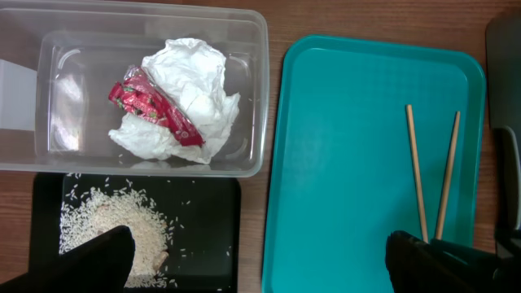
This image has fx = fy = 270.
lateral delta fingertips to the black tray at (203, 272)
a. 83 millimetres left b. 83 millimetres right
a. 83 millimetres left
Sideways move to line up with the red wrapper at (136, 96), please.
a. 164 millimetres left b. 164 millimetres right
a. 164 millimetres left
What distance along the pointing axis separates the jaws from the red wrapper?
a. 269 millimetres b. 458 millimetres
a. 269 millimetres
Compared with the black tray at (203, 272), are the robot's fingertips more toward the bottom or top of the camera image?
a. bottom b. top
b. top
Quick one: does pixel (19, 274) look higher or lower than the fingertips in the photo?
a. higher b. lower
b. lower
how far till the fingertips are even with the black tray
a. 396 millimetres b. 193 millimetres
b. 193 millimetres
